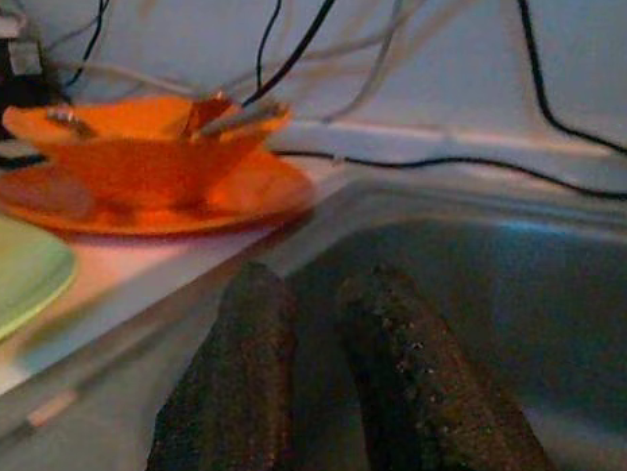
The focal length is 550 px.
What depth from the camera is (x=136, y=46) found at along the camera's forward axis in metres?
0.576

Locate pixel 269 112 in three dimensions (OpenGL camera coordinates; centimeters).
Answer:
(-2.4, 6.5, -28.7)

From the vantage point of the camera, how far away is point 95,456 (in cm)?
15.4

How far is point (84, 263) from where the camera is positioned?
0.287 m

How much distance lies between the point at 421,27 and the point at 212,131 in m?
0.231

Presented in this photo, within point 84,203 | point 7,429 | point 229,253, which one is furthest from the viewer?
point 84,203

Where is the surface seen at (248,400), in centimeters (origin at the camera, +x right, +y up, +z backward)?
(-0.8, -2.0, -6.3)

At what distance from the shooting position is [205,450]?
5.8cm

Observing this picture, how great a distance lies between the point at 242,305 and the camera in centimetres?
8.3

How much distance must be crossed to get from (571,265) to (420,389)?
351 mm

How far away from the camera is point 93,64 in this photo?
1.978 feet

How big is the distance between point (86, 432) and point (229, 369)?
0.123 meters

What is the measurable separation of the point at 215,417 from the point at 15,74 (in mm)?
638

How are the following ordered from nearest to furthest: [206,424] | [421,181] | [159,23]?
[206,424] → [421,181] → [159,23]

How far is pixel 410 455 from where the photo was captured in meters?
0.063

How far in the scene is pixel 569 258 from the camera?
377 millimetres

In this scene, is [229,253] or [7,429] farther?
[229,253]

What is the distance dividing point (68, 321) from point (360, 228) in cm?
19.9

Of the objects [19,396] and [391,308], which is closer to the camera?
[391,308]

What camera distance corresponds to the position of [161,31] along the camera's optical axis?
0.556m

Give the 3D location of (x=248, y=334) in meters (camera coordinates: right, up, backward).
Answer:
(-0.009, -0.014, -0.075)

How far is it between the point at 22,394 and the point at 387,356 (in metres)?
0.158

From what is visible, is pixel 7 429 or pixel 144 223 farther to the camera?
pixel 144 223
